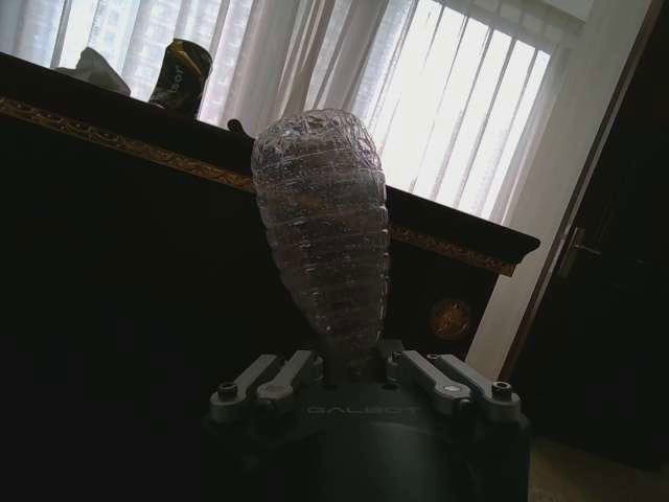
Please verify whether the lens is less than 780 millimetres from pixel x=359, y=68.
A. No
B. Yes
A. No

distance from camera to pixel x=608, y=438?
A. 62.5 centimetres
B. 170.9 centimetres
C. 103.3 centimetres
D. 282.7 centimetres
B. 170.9 centimetres

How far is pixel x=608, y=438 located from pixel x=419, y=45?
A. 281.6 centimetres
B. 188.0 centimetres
B. 188.0 centimetres

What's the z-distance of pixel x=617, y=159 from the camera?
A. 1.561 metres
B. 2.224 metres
A. 1.561 metres

